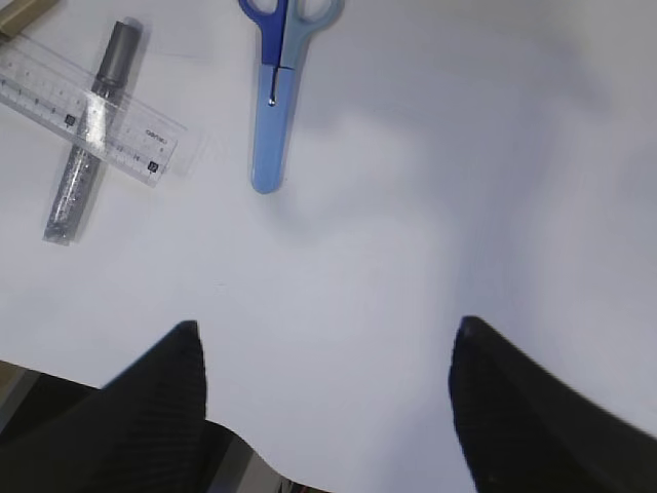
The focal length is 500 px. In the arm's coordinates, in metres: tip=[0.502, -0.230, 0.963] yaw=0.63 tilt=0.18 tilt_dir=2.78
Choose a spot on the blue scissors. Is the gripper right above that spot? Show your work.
Blue scissors: at (285, 31)
Where the gripper would land: (349, 190)
Gap right in the picture ~ -0.035 m
Gap up in the picture ~ 0.085 m
Picture right, in the arm's axes = (cos(yaw), sin(yaw)) = (cos(0.63), sin(0.63)) = (0.808, 0.589)
Picture up, in the arm's axes = (-sin(yaw), cos(yaw)) = (-0.589, 0.808)
Move = gap right * picture right + gap up * picture up = -0.035 * (0.808, 0.589) + 0.085 * (-0.589, 0.808) = (-0.078, 0.048) m
Target = tip + move = (0.502, -0.230) + (-0.078, 0.048) = (0.424, -0.182) m
Length of the move = sqrt((-0.078)**2 + 0.048**2) = 0.092 m
Lined up (within 0.02 m)? 0.092 >= 0.02, so no
